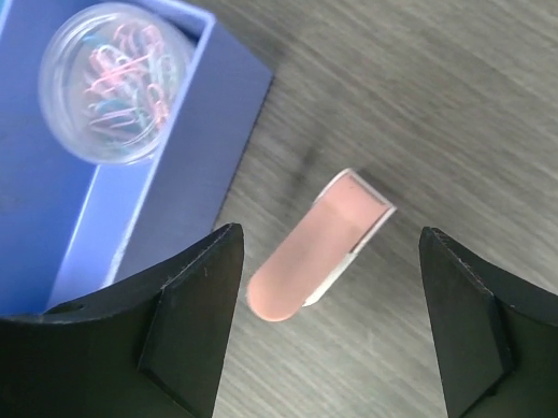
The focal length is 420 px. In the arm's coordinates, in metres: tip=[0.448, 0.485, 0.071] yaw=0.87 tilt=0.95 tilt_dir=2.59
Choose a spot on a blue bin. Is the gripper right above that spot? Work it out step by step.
Blue bin: at (80, 225)
Spot straight below the gripper: (336, 233)
Offset right in the image ~ -0.147 m
Offset up in the image ~ 0.000 m
Image right, in the arm's axes = (cos(yaw), sin(yaw)) = (cos(0.87), sin(0.87)) = (0.645, 0.764)
Image up, in the arm's axes = (-sin(yaw), cos(yaw)) = (-0.764, 0.645)
Move = offset right * image right + offset up * image up = -0.147 * (0.645, 0.764) + 0.000 * (-0.764, 0.645) = (-0.095, -0.112) m
Target = tip + move = (0.448, 0.485) + (-0.095, -0.112) = (0.353, 0.373) m
Distance to move = sqrt((-0.095)**2 + (-0.112)**2) = 0.147 m
Lined up (within 0.02 m)? 0.147 >= 0.02, so no
